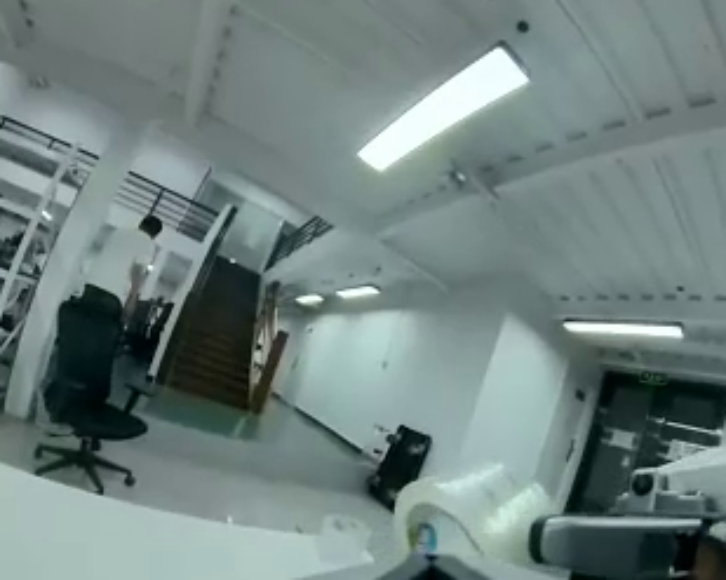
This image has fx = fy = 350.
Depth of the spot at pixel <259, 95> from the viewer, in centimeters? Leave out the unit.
216
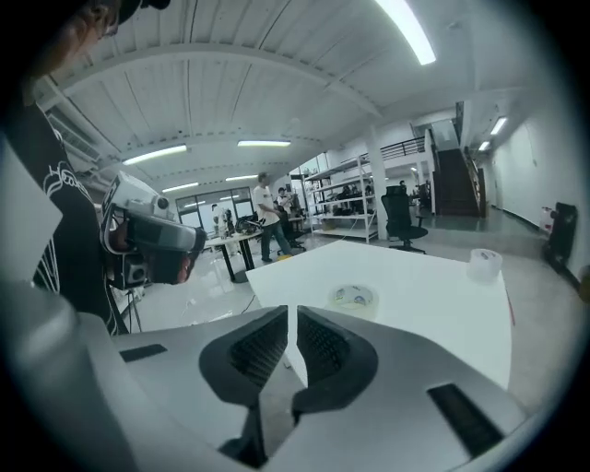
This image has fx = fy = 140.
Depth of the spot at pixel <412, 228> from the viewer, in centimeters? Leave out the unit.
146
